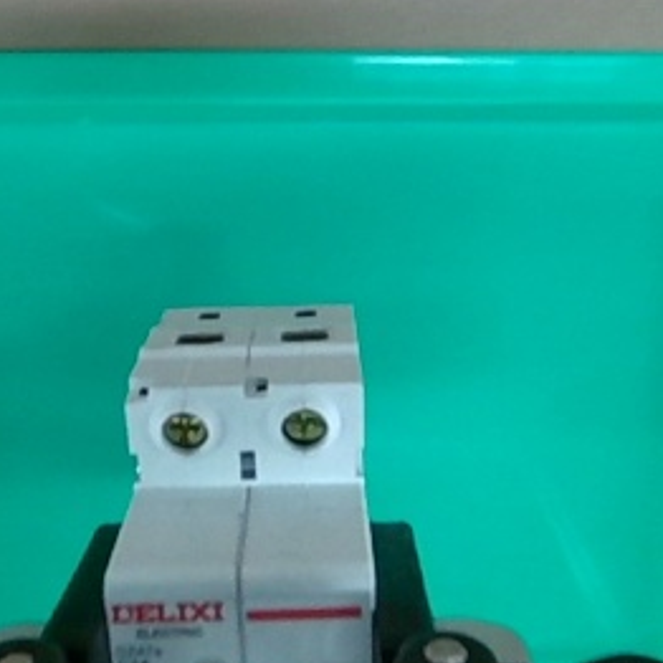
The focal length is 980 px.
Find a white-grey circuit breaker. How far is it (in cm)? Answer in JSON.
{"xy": [241, 547], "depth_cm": 13.4}
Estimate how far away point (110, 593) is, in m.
0.131
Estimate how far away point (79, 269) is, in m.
0.301
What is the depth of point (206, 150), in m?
0.293
